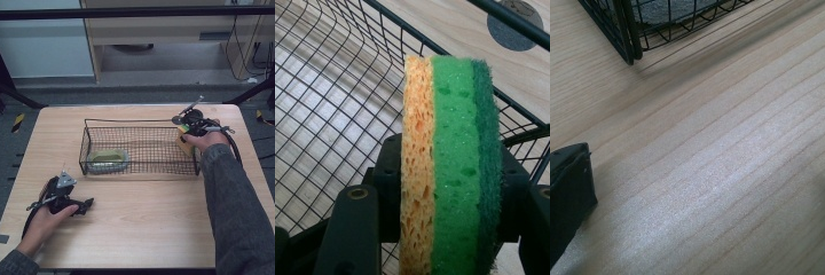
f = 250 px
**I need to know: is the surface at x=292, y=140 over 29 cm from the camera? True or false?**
False

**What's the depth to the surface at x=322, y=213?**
17 cm

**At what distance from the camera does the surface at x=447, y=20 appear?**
20 cm

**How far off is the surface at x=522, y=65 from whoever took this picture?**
20 cm

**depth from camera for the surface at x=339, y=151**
18 cm

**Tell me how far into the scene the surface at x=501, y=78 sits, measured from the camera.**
20 cm

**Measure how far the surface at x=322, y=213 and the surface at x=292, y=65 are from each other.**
11 cm

